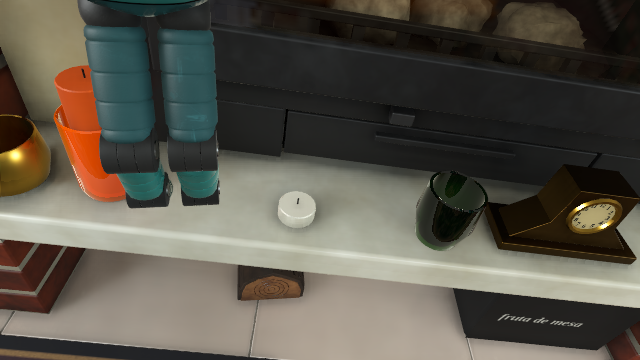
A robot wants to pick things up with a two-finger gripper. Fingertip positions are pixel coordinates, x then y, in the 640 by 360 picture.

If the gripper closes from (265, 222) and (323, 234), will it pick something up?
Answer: No

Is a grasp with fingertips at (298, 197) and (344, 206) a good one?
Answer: No

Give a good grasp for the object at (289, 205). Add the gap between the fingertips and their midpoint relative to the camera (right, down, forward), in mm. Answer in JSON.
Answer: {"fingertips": [[268, 207], [325, 216]], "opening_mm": 59, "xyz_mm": [-24, 33, 402]}

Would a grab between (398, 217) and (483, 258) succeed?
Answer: No

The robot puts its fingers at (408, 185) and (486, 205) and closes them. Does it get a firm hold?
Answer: Yes

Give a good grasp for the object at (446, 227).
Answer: [[411, 193], [486, 231]]

